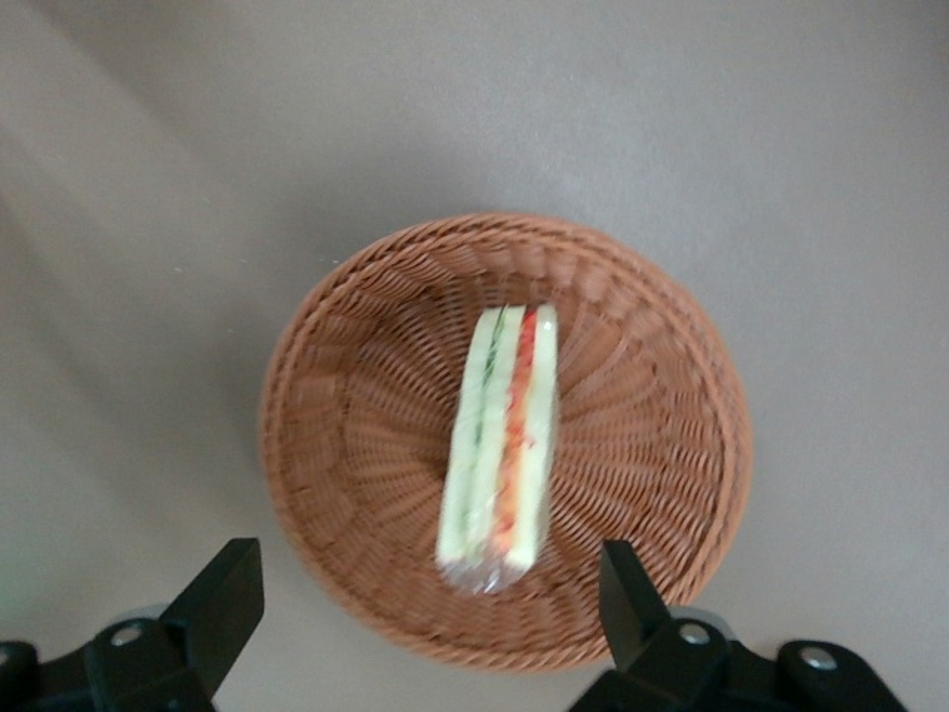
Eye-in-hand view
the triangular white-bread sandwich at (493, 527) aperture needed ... 5.2cm
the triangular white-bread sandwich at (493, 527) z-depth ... 27.6cm
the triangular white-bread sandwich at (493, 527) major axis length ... 15.9cm
